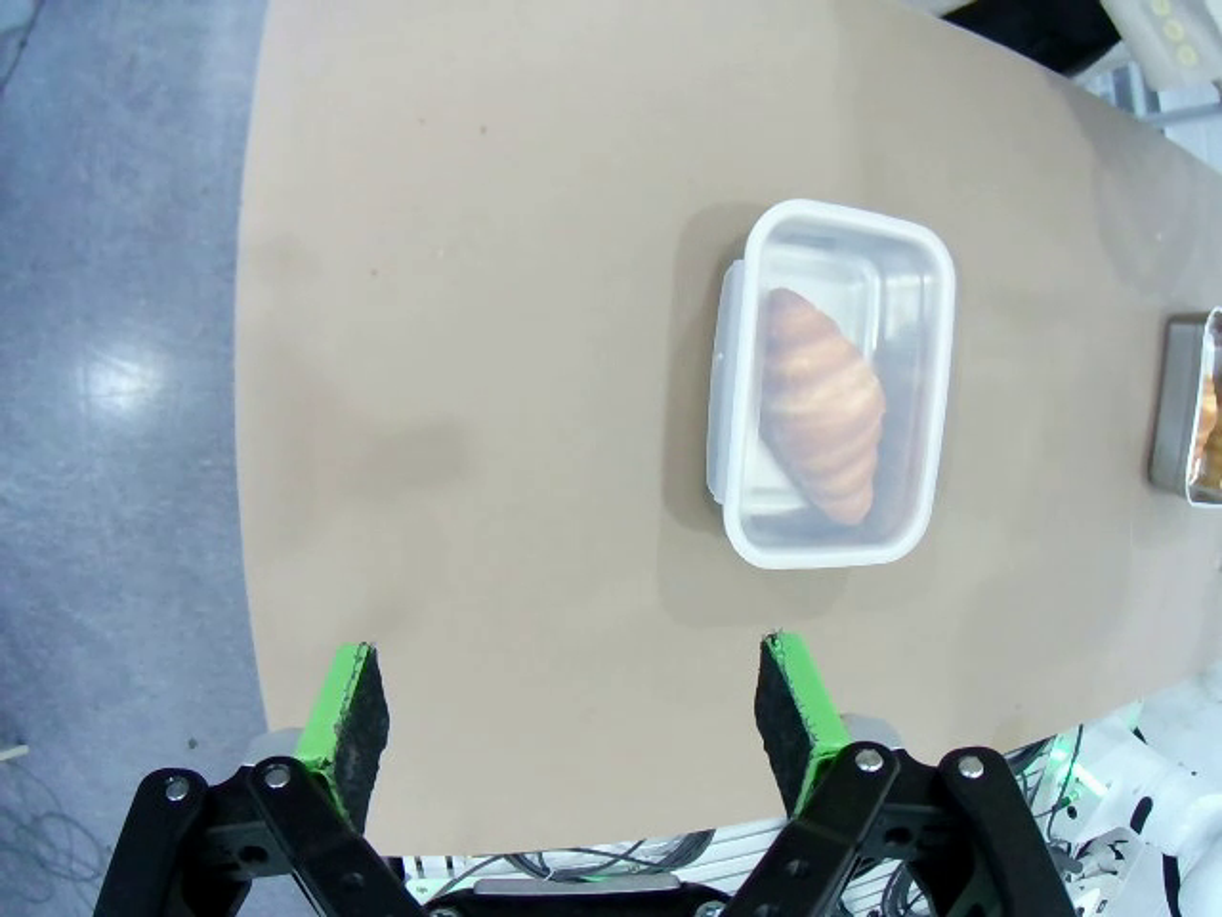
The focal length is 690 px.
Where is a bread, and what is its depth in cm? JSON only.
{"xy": [821, 402], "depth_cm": 41.4}
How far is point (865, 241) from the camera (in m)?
0.391
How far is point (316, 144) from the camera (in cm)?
32.6
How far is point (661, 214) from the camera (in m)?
0.374
